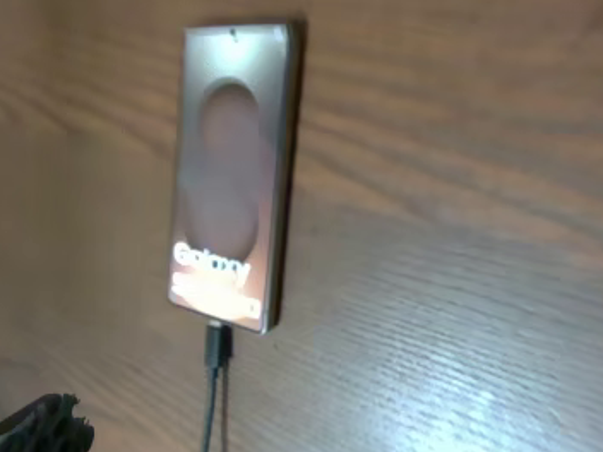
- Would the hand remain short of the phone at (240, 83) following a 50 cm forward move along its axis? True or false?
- false
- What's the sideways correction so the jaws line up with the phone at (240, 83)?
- left by 0.052 m
